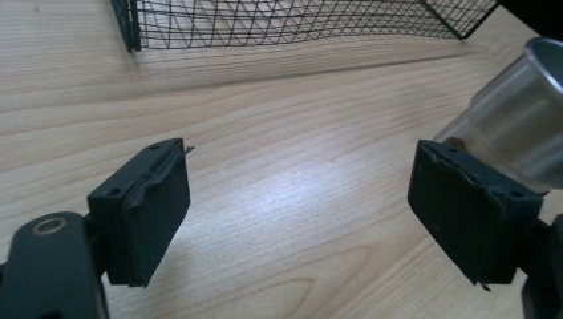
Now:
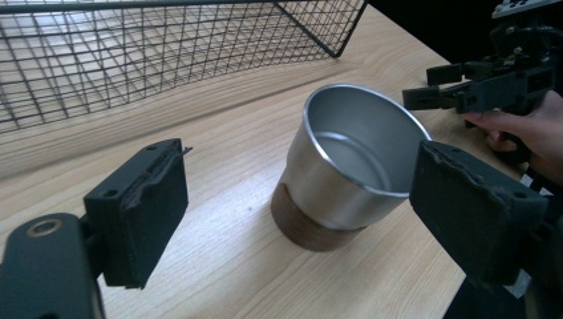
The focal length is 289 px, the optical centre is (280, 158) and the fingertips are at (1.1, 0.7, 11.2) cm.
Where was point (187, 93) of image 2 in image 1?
[334, 46]
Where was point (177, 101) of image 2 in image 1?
[326, 51]
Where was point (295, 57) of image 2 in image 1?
[424, 32]
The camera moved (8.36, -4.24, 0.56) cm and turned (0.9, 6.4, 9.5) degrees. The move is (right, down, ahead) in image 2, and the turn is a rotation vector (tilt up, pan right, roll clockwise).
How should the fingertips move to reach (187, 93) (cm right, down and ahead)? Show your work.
Match in image 1: (334, 46)
Lens distortion: small
Corrected for the turn = (334, 46) rotated by (-0.9, -6.4, -9.5) degrees = (283, 48)
Disparity in x = 283 - 187 = 96 px
Pixels from centre = 283 - 280 = 3 px
Depth = (focal length * move right - pixels from centre * move ahead) / disparity = (289 * 8.36 - 3 * 0.56) / 96 = (2416.04 - 1.68) / 96 = 2414.36 / 96 = 25.1 cm
Right of the camera = (x - centre x) * depth / focal length = (187 - 280) * 25.1 / 289 = -8.1 cm
Down from the camera = (y - centre y) * depth / focal length = (93 - 158) * 25.1 / 289 = -5.6 cm
Offset = (right, down, depth) - fingertips = (-8.1, -5.6, 25.1) - (1.1, 0.7, 11.2) = (-9.2, -6.3, 13.9) cm
If I closed now, would that point be between the fingertips? no
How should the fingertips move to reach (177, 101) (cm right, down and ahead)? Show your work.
Match in image 1: (326, 51)
Lens distortion: small
Corrected for the turn = (326, 51) rotated by (-0.9, -6.4, -9.5) degrees = (276, 54)
Disparity in x = 276 - 177 = 99 px
Pixels from centre = 276 - 280 = -4 px
Depth = (focal length * move right - pixels from centre * move ahead) / disparity = (289 * 8.36 - (-4) * 0.56) / 99 = (2416.04 - (-2.24)) / 99 = 2418.28 / 99 = 24.4 cm
Right of the camera = (x - centre x) * depth / focal length = (177 - 280) * 24.4 / 289 = -8.7 cm
Down from the camera = (y - centre y) * depth / focal length = (101 - 158) * 24.4 / 289 = -4.8 cm
Offset = (right, down, depth) - fingertips = (-8.7, -4.8, 24.4) - (1.1, 0.7, 11.2) = (-9.8, -5.5, 13.2) cm
If I closed now, would that point be between the fingertips? no
